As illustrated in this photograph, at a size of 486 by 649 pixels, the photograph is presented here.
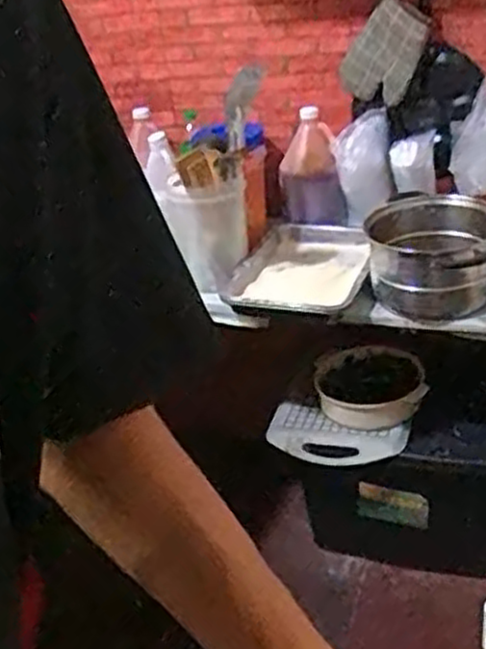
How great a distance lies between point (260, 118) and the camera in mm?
1674

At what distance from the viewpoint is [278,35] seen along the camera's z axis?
1611 millimetres

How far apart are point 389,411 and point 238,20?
90.2 cm

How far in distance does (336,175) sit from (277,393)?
501 mm

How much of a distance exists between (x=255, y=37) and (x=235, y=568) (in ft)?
4.822

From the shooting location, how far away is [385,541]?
1614mm

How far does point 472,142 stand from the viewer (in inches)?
58.83

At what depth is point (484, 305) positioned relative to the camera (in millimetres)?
1314

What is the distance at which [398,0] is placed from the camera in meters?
1.473

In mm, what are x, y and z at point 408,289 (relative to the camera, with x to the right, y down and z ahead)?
(299, -63, 1351)

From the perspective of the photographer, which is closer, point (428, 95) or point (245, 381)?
point (428, 95)

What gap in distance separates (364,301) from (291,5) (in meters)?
0.657

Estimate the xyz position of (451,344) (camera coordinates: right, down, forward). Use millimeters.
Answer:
(439, 41, 1570)

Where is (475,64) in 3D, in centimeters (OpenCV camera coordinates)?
(46.4, -51.7, 148.9)

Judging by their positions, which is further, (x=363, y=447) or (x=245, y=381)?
(x=245, y=381)

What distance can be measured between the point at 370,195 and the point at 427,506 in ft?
2.199

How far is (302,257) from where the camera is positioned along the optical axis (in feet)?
5.400

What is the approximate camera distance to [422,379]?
1.608 m

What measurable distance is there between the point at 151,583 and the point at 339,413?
127.1cm

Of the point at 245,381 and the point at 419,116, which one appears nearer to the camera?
the point at 419,116

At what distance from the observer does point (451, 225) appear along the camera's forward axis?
141.9cm
